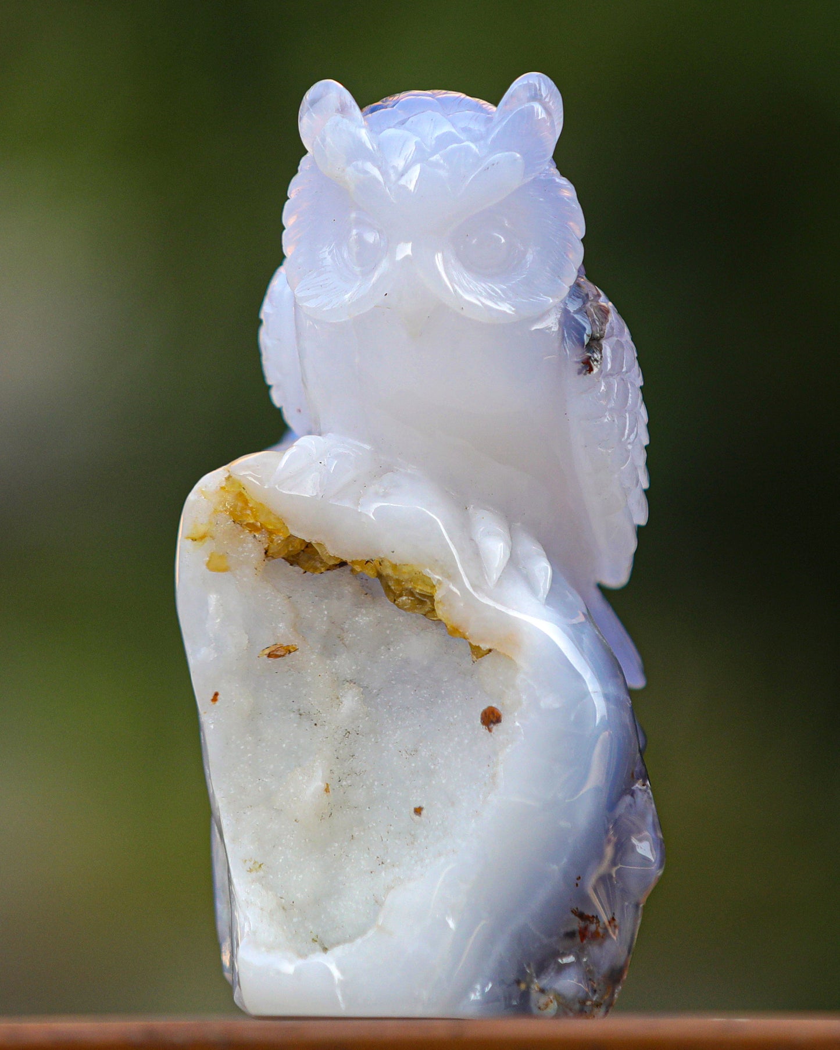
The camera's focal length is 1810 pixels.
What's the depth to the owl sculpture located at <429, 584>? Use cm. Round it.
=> The owl sculpture located at <429, 584> sits about 18 cm away.
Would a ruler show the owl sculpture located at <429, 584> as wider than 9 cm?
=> No
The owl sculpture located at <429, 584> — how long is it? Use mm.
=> Approximately 92 mm.
